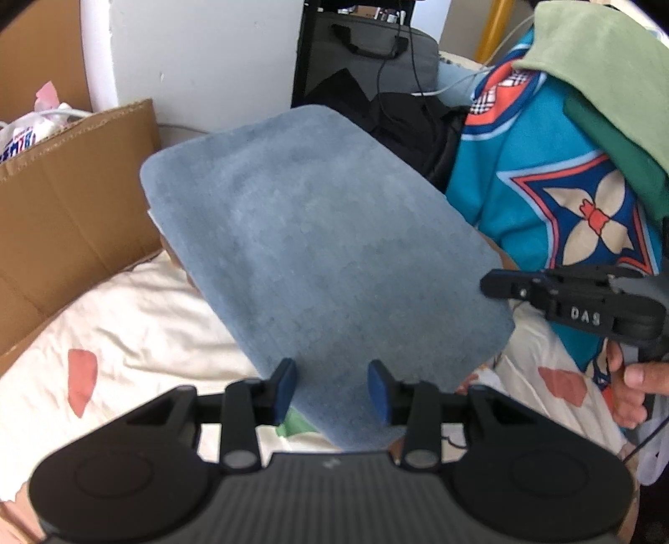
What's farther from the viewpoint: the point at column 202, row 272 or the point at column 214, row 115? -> the point at column 214, row 115
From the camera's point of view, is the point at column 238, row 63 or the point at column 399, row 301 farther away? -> the point at column 238, row 63
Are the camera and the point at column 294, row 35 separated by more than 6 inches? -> yes
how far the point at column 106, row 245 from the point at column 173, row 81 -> 8.8 inches
